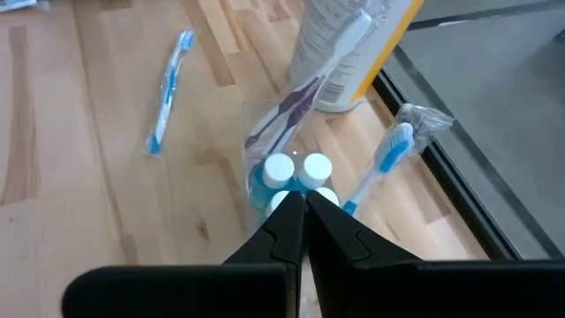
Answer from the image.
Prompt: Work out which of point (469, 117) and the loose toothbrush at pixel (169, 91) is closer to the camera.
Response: The loose toothbrush at pixel (169, 91)

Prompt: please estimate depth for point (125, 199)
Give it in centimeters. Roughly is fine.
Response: 28 cm

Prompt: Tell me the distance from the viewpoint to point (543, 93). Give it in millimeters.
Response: 1830 mm

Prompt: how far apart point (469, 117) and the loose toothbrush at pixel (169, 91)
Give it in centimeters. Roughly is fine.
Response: 177 cm

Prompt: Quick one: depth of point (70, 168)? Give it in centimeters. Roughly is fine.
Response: 28 cm

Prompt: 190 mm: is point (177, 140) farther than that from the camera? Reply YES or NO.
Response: YES

